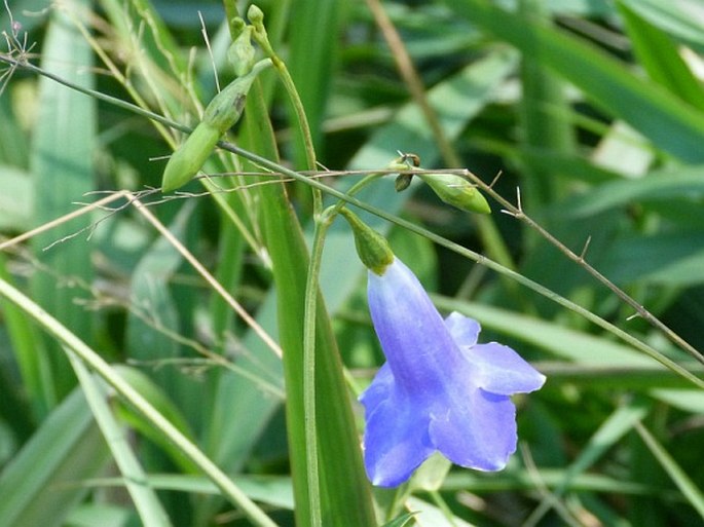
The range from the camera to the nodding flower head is 13 inches.
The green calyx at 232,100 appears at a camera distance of 12 inches.
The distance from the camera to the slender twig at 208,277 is 16 inches.
